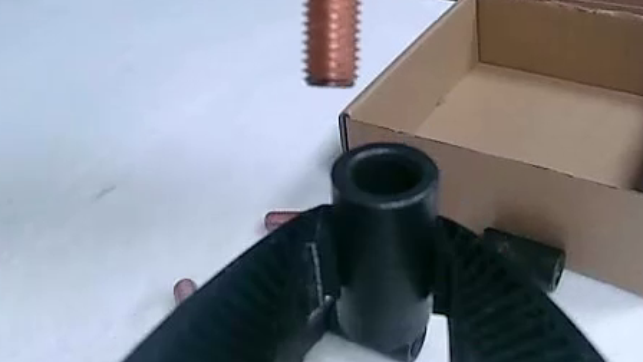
So how long's the black sleeve at (386, 242)? Measure in cm.
4.5 cm
What's the grasp width for the black sleeve at (386, 242)? Measure in cm.
2.0 cm
What depth does the camera see the black sleeve at (386, 242) at? Measure in cm.
12.1 cm
